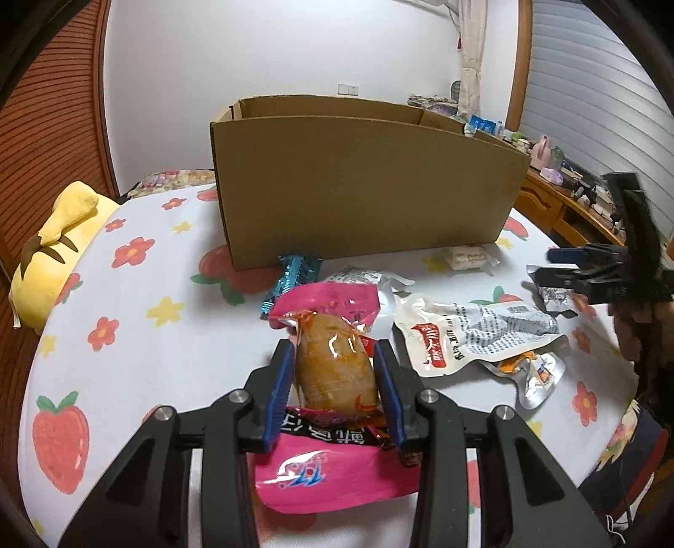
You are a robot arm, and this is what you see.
Along the viewing direction, how far away is pixel (361,476)? (in centimeters) Answer in a sentence.
Along the camera's viewing axis, pixel (361,476) is 7.4 cm out.
Find how much deeper pixel (474,79) is than pixel (359,239) in this image. (in centimeters) Answer in a sentence.
Seen from the camera, pixel (474,79) lies further off than pixel (359,239) by about 113.3 cm.
Tell me the distance between pixel (361,476) and pixel (359,239). (in centimeters) Answer in a sentence.
The vector from pixel (361,476) to pixel (359,239) has a length of 18.1 cm.
